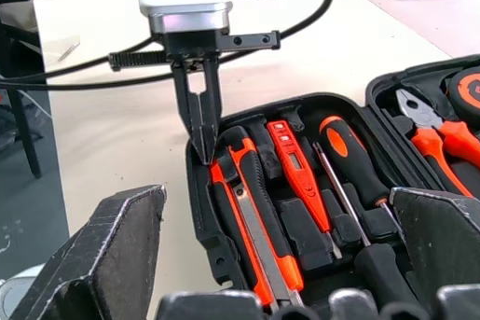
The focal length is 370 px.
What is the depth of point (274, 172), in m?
0.267
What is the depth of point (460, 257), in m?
0.072
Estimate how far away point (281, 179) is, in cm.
26.9
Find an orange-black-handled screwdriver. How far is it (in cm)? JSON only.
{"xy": [345, 148], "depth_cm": 26.7}
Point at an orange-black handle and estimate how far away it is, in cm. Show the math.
Location: (299, 174)
Endpoints: (289, 181), (312, 170)
Span in pixels = sqrt((312 - 289)^2 + (181 - 170)^2) = 25 px
True span ≈ 1.8 cm
Depth = focal length * true span / span in pixels = 370 * 1.8 / 25 = 26.6 cm
